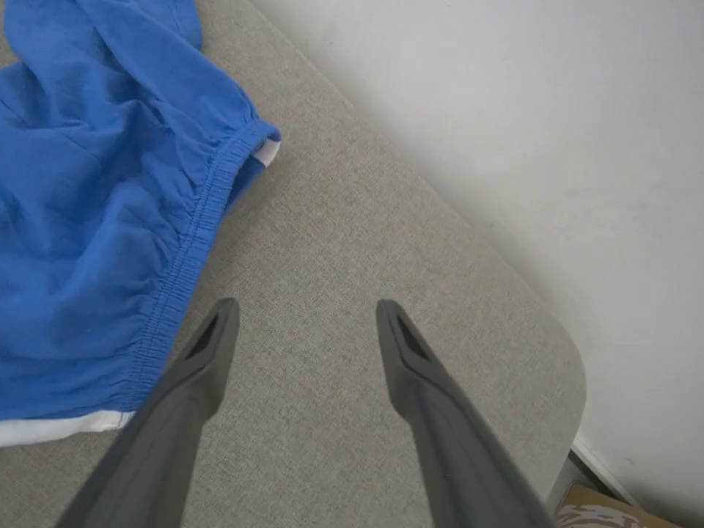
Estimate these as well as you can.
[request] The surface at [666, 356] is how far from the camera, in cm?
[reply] approximately 39.0 centimeters
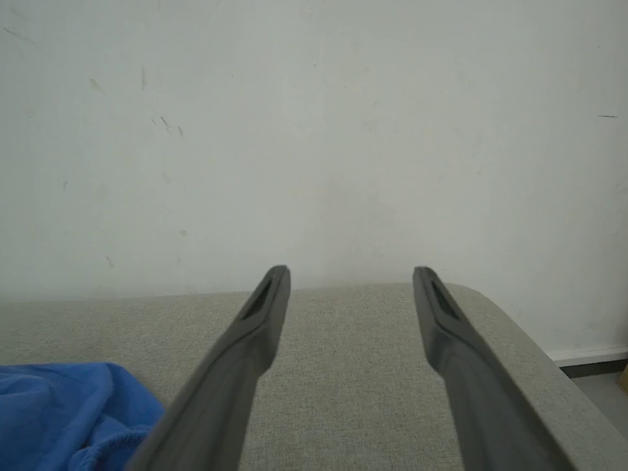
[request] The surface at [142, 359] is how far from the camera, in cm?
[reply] approximately 32.6 centimeters
